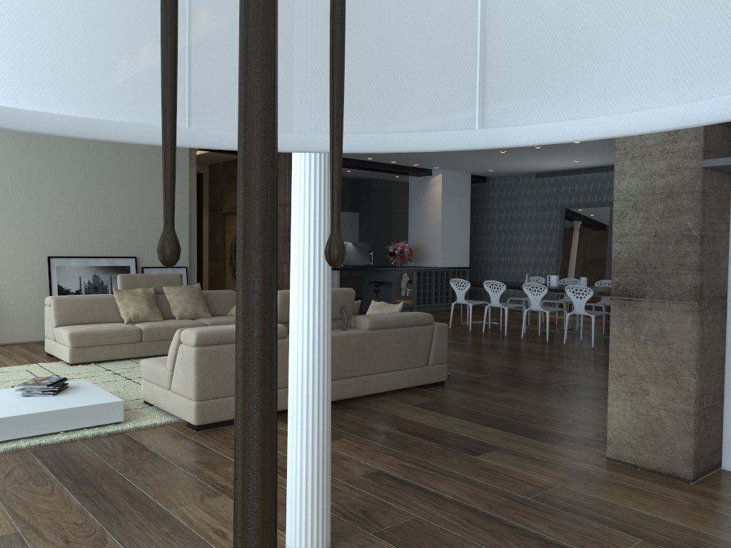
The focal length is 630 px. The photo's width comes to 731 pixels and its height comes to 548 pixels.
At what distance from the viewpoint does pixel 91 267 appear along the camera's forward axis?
8.77 meters

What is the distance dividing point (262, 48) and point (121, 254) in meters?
9.48

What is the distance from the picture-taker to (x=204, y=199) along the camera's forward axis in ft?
42.7

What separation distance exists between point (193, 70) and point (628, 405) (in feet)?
12.3

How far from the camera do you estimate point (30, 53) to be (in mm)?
513

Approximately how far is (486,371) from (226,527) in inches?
169

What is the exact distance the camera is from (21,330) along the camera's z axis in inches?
326

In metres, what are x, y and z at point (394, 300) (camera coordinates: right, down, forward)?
(0.58, 0.52, 12.64)

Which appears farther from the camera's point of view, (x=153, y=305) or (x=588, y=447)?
(x=153, y=305)

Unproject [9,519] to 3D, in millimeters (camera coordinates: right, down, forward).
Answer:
(-1651, 1138, 2938)

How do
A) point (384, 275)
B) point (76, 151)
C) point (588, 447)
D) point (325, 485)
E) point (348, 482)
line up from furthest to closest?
point (384, 275), point (76, 151), point (588, 447), point (348, 482), point (325, 485)

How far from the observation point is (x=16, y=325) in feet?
27.0

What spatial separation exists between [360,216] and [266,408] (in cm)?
1520

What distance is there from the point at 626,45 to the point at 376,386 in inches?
198

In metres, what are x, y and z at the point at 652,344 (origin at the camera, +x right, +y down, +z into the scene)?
(1.66, 0.41, 3.65)

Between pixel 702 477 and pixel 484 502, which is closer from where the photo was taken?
pixel 484 502

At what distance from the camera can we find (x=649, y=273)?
12.0 feet

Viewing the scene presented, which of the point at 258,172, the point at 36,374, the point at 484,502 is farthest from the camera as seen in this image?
the point at 36,374

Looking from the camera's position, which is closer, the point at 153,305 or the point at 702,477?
the point at 702,477

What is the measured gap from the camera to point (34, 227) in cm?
833

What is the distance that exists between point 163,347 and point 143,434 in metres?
3.08

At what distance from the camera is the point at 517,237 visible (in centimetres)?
1408

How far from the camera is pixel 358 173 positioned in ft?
46.3
